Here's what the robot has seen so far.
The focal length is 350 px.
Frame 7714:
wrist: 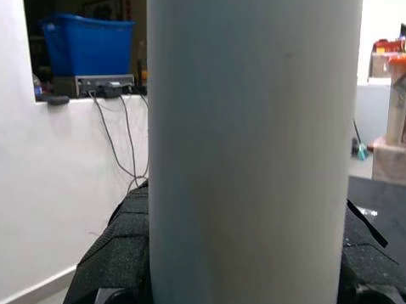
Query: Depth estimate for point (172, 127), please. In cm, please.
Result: about 6.1 cm
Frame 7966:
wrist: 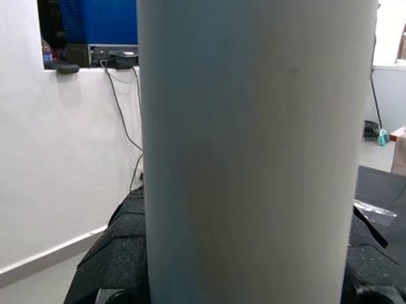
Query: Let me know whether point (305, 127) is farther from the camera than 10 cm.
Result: no
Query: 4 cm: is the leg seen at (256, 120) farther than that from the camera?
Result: yes
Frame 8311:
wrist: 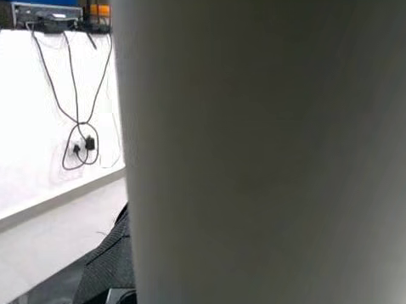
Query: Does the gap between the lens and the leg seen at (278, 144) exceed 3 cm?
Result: yes
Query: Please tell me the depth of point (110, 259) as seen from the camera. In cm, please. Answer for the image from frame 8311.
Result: about 7.8 cm
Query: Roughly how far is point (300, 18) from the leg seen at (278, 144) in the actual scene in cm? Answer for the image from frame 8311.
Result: about 1.7 cm
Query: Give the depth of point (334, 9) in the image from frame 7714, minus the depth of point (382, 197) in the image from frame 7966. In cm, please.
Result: -57.8 cm
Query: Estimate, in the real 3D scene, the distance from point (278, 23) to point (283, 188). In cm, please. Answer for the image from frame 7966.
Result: about 2.5 cm
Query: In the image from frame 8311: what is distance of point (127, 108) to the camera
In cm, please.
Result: about 5.2 cm
